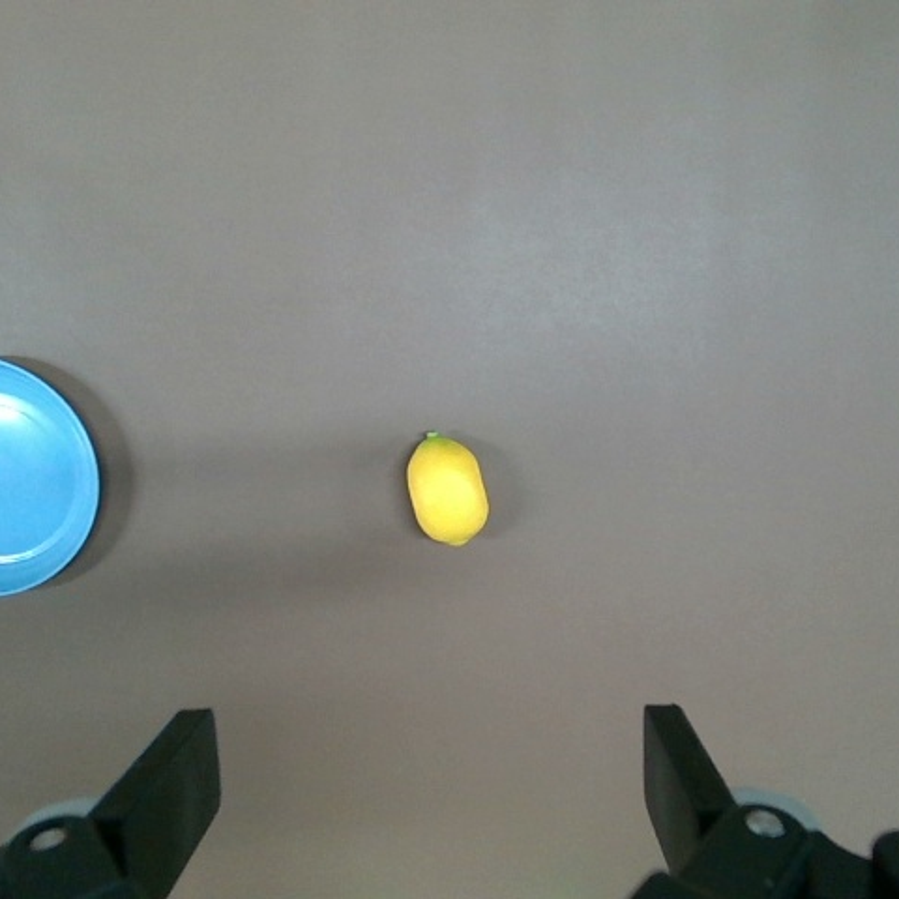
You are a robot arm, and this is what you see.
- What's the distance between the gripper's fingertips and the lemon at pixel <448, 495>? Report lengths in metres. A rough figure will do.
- approx. 0.39 m
